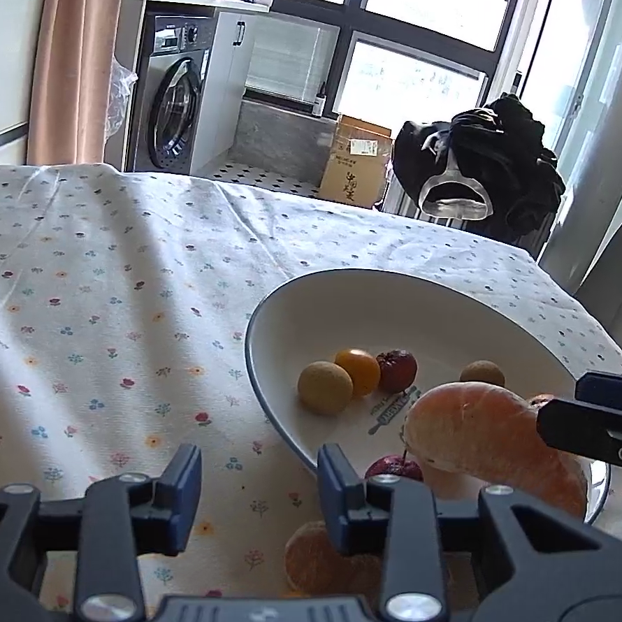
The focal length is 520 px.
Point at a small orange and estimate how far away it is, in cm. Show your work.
Position in the image: (362, 366)
Edge pixels: (348, 349), (373, 391)
Size in the image = √((373 − 348)² + (391 − 349)²) = 49 px
Real size ≈ 2.6 cm
Depth = focal length × real size / size in the image = 520 × 2.6 / 49 = 27.6 cm
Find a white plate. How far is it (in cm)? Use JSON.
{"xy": [315, 316], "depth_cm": 29.8}
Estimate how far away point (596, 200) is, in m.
1.119
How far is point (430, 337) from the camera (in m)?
0.323
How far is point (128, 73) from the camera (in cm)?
131.7
